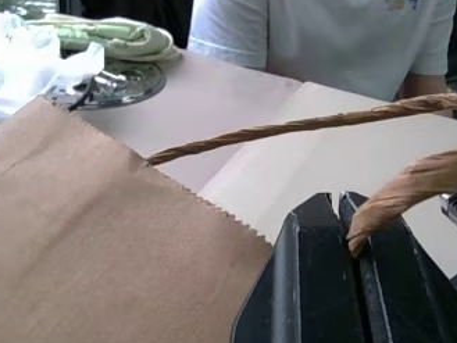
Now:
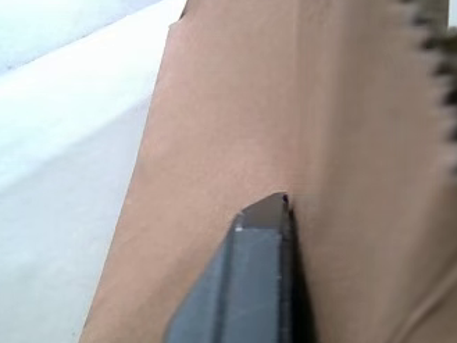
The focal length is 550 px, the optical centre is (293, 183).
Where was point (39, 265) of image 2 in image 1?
out of view
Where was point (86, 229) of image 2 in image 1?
out of view
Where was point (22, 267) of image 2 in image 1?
out of view
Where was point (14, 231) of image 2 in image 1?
out of view
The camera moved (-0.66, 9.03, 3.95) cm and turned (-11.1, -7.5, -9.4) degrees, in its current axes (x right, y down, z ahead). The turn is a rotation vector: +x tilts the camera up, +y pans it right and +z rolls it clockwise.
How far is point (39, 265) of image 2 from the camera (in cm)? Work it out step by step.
Match in image 1: out of view, so can't triangulate
Depth by eye ≈ 16.2 cm
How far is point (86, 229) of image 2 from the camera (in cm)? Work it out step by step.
Match in image 1: out of view, so can't triangulate
Depth by eye ≈ 17.5 cm
